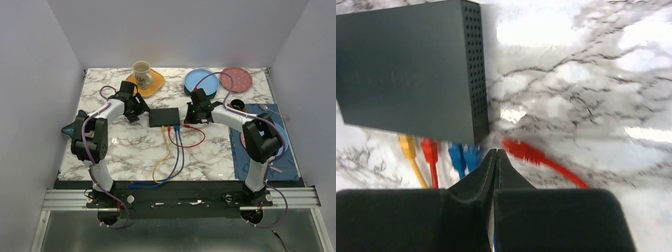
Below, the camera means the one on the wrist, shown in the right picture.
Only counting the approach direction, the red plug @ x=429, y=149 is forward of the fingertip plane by 1 in.
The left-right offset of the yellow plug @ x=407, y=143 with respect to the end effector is 4 in left.
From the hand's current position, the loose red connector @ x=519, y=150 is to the right.
